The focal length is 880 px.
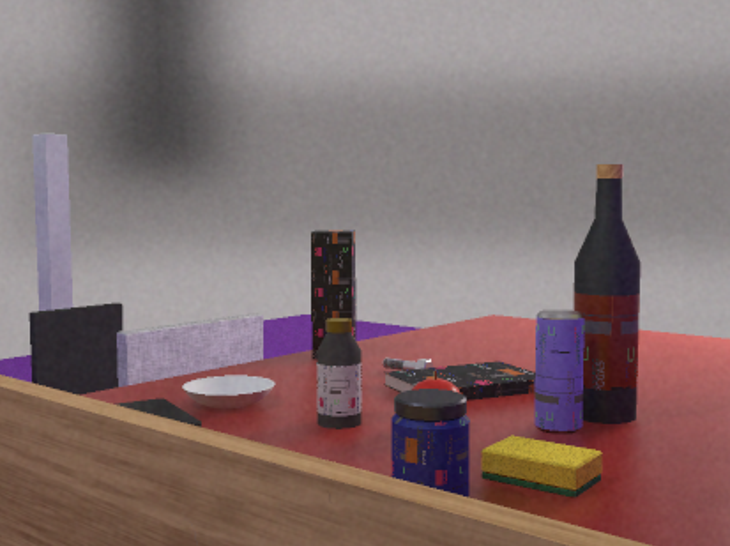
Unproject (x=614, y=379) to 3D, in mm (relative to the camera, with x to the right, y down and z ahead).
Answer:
(288, 123, 1019)

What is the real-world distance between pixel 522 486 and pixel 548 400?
0.19 m

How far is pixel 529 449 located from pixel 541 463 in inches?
1.38

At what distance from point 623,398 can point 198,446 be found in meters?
0.68

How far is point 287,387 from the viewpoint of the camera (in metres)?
1.22

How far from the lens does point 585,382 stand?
3.389 feet

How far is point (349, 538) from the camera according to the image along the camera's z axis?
40.6 cm

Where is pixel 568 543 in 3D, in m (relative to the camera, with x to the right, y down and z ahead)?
(0.077, 0.103, 0.334)

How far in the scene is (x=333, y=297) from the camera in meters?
1.42

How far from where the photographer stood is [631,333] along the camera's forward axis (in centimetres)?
102.2

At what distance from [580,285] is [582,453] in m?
0.27

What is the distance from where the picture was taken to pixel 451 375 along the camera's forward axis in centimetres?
121.3

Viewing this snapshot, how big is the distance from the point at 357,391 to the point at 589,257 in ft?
1.02

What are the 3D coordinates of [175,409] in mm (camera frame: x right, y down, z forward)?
(-228, 165, 1070)

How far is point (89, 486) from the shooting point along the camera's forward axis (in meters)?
0.55

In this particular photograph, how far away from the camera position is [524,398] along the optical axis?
1.15m

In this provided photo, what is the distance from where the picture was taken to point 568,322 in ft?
3.17

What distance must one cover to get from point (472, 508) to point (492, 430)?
2.100ft
